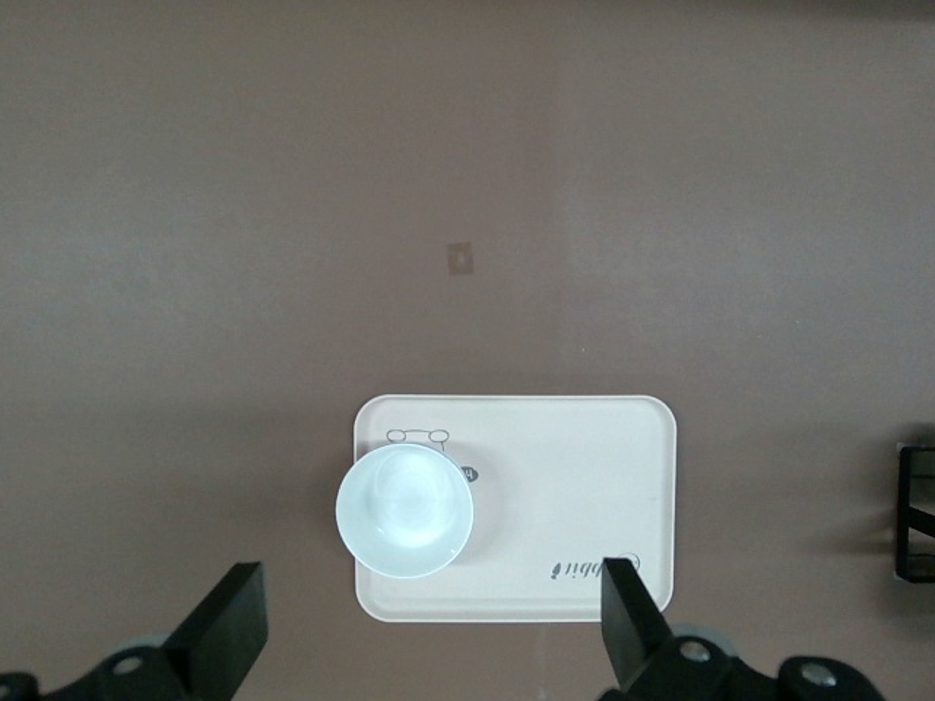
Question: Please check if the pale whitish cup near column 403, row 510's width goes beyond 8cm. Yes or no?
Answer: Yes.

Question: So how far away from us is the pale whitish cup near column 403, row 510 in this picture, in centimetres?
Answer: 53cm.

